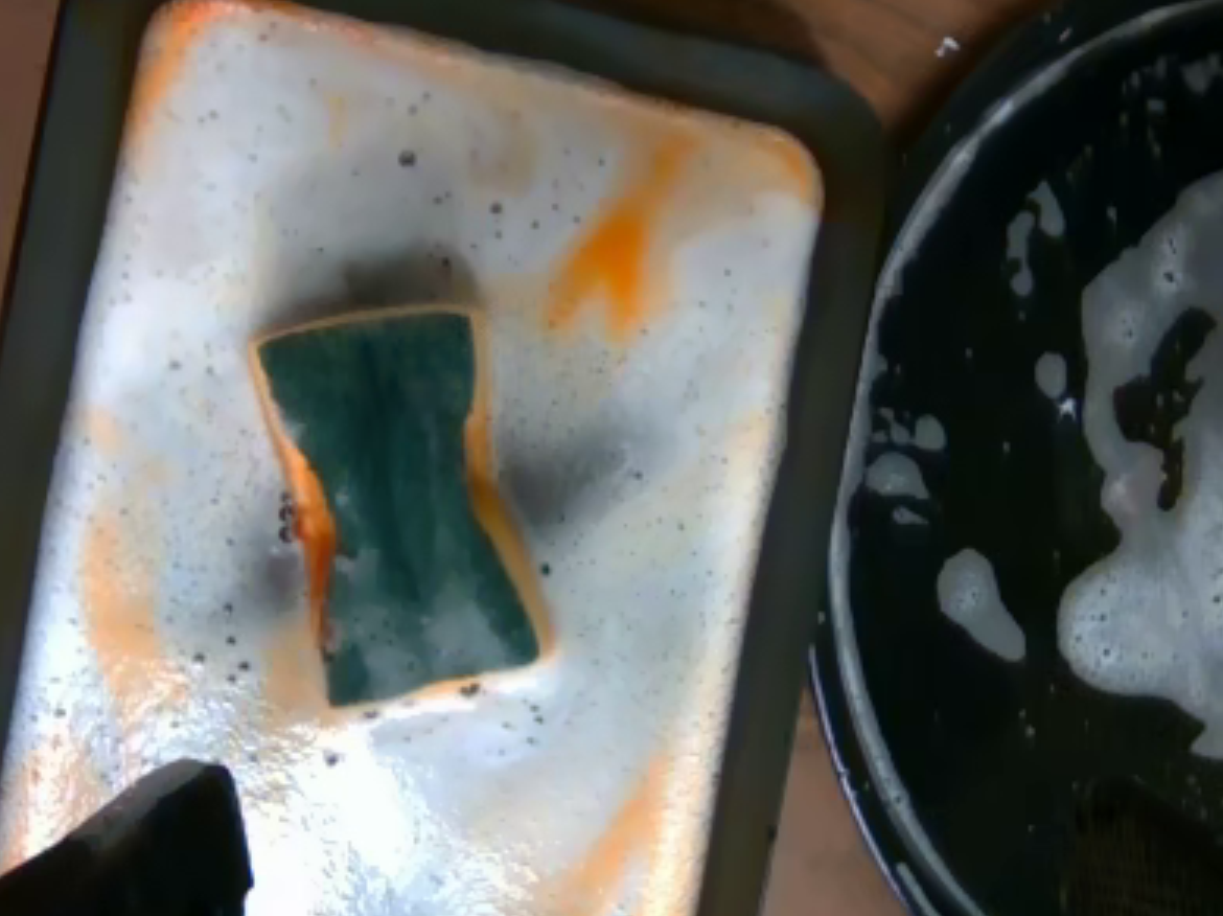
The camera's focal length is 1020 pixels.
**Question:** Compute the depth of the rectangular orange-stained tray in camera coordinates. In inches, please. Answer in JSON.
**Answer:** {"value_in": 9.6}

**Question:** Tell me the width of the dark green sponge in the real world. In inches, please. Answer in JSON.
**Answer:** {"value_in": 1.9}

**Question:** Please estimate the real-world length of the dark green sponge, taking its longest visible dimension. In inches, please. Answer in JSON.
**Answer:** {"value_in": 3.4}

